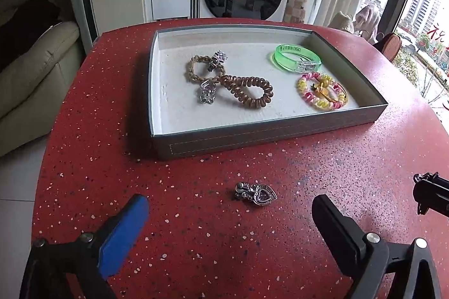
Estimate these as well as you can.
The distance from the camera to the silver heart-shaped charm at column 256, row 194 comes out to 0.156 meters.
From one end to the other, the silver heart-shaped charm at column 256, row 194 is roughly 0.036 meters.
Of the red speckled table at column 196, row 256 and the grey tray at column 260, row 134, the one in front from the camera's view is the red speckled table.
